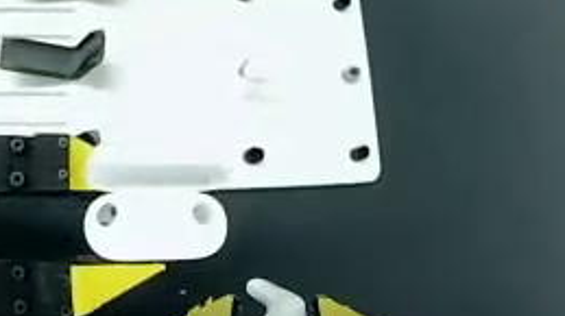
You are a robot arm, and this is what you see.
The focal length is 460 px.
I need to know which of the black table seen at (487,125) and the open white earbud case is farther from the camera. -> black table
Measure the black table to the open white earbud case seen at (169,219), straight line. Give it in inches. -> 13.4
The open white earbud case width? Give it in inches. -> 1.0
